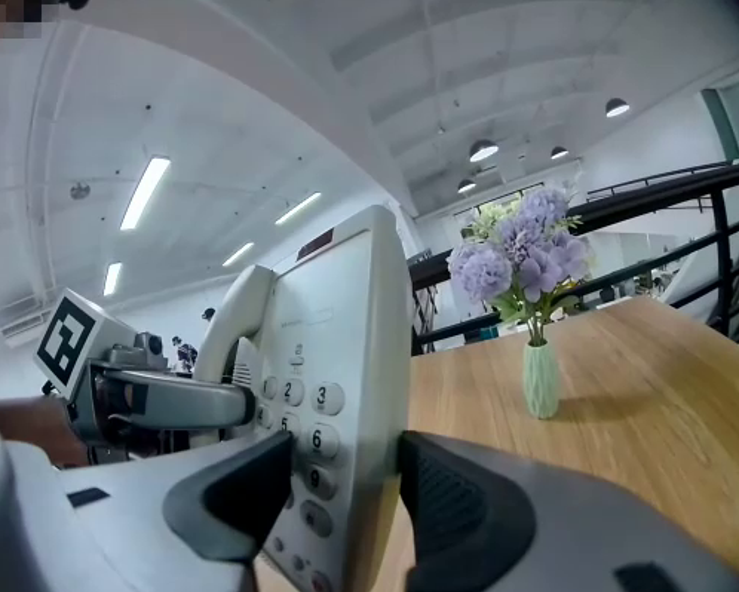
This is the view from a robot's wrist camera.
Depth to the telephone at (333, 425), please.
About 81 mm
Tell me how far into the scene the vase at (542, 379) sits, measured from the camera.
About 261 mm
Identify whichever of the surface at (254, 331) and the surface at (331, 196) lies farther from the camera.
The surface at (331, 196)
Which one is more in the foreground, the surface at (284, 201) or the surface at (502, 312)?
The surface at (502, 312)
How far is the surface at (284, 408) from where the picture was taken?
About 93 mm
